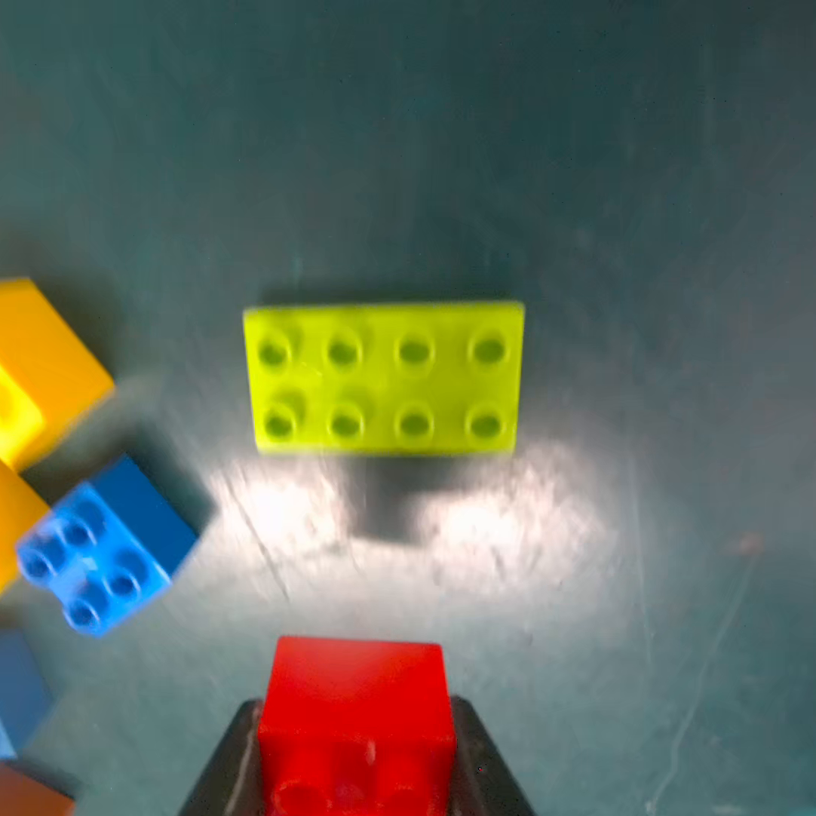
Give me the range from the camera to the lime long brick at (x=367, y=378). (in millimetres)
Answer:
116 mm.
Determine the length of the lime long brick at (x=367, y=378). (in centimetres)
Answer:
Around 6.1 cm long.
